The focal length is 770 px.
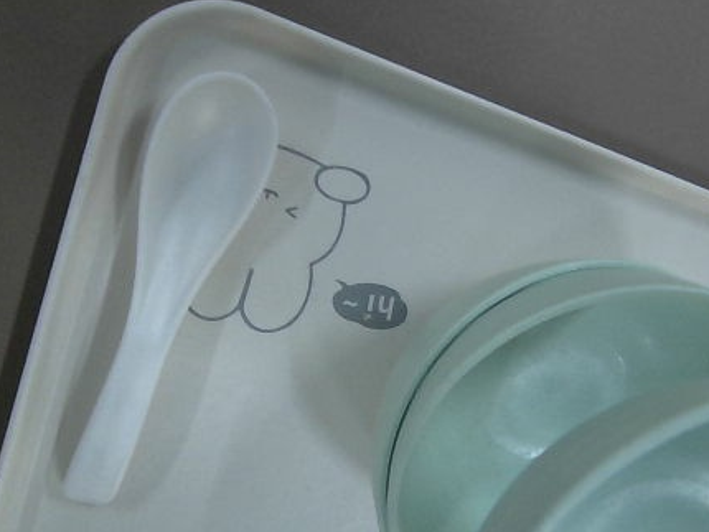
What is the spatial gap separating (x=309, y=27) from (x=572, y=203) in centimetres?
11.6

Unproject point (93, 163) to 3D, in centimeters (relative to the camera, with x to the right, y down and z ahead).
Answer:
(-7.7, -3.0, 23.3)

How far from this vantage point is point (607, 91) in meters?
0.283

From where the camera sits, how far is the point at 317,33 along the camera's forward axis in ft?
0.801

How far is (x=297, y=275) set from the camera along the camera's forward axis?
26.3 centimetres

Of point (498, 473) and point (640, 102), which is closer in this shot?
point (498, 473)

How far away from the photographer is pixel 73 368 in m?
0.247

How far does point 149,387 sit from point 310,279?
0.210ft

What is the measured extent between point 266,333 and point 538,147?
0.384 feet

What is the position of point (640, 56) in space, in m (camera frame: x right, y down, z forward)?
(0.106, -0.078, 0.284)

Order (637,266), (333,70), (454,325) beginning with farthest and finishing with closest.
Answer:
(637,266) → (454,325) → (333,70)

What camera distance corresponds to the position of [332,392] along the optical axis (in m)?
0.275

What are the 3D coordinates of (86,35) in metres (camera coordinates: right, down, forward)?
(-0.079, -0.068, 0.233)

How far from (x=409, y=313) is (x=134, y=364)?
97 mm

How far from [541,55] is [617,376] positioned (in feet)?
0.383

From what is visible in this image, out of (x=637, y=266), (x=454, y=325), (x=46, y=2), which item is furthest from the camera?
(x=637, y=266)

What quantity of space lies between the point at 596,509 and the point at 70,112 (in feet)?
0.621

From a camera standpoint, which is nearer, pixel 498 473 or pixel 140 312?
pixel 140 312

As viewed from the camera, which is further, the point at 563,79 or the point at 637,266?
the point at 637,266

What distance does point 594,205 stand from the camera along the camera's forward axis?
28.9 cm

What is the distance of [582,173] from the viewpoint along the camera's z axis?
11.18 inches

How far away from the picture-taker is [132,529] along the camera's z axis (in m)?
0.265

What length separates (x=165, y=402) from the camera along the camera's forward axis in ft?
0.852
